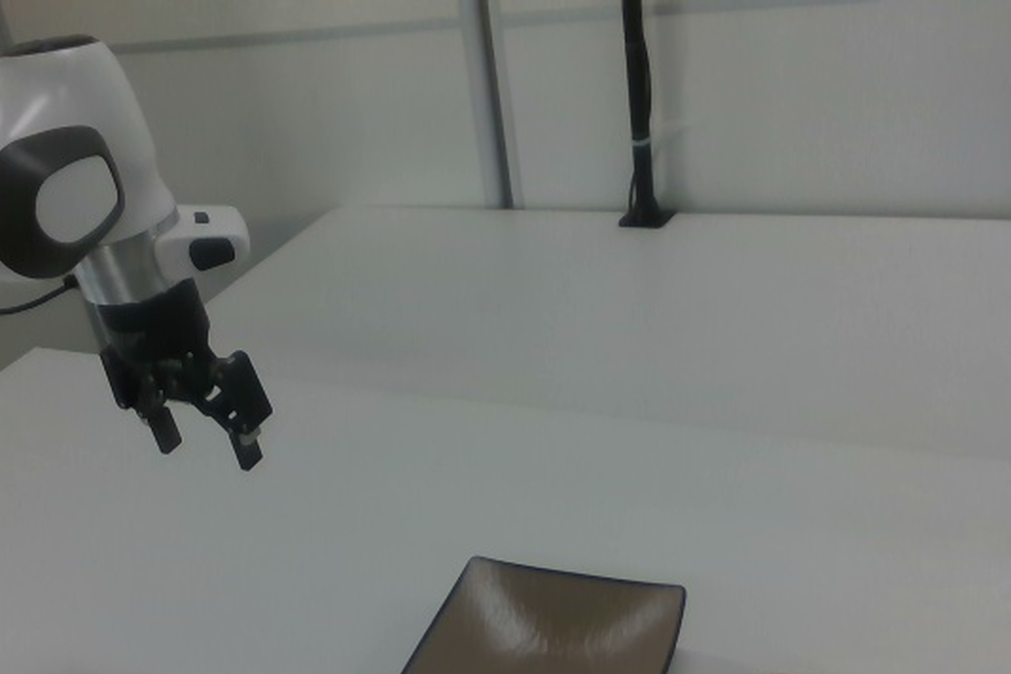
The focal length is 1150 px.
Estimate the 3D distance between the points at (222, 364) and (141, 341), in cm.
6.3
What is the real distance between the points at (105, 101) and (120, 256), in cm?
10.7
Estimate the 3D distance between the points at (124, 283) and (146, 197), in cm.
6.3
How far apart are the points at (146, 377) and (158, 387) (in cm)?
1.7
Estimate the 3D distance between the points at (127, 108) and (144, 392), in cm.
23.8
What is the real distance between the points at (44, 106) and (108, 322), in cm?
17.9
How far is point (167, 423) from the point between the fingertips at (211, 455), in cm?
4.9
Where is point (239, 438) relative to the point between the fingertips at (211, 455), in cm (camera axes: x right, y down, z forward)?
3.1, -1.4, -4.8
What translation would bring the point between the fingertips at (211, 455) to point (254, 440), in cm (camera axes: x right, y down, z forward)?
4.2, -1.2, -4.2
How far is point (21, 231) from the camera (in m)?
0.715
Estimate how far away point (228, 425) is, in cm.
90.8
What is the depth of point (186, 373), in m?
0.898
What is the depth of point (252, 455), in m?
0.928
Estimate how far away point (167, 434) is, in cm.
98.3
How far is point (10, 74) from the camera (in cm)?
74.7
